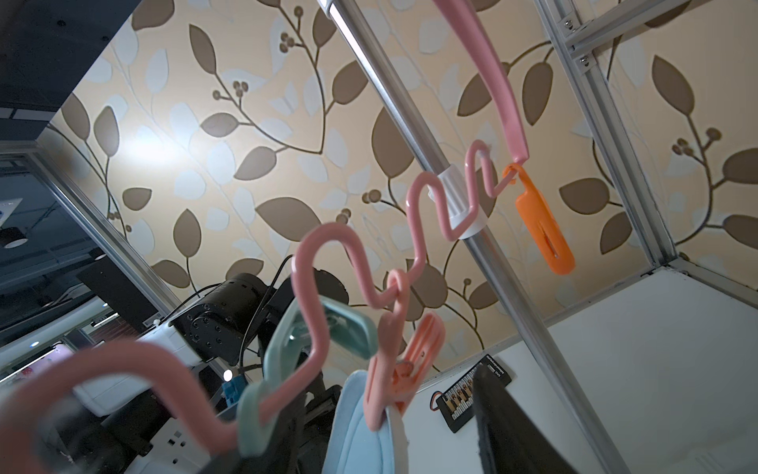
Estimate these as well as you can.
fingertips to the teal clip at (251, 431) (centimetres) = 4.6
